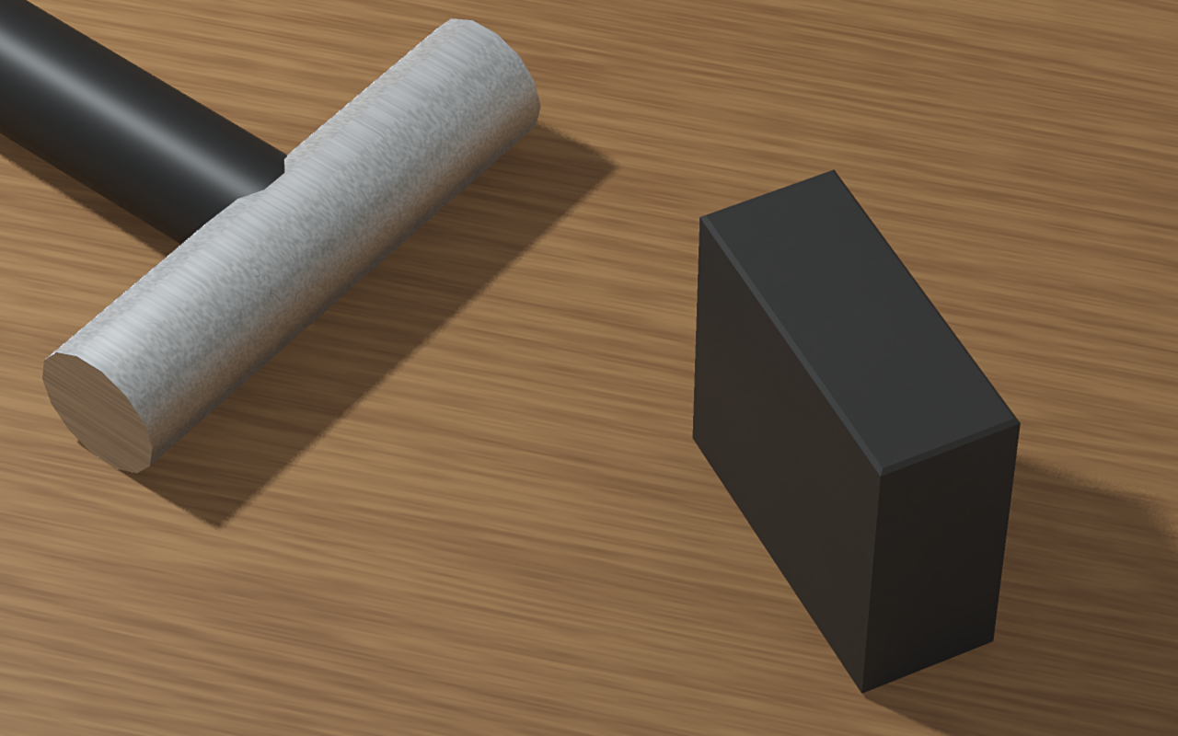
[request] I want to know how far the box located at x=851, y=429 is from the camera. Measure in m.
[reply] 0.671 meters from the camera.
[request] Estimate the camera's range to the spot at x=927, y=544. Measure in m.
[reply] About 0.685 meters from the camera.
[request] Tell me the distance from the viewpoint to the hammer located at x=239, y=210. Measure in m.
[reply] Roughly 0.751 meters.
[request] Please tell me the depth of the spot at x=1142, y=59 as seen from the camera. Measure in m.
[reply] It's 0.814 meters away.
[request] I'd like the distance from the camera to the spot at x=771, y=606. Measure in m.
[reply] 0.723 meters, roughly.
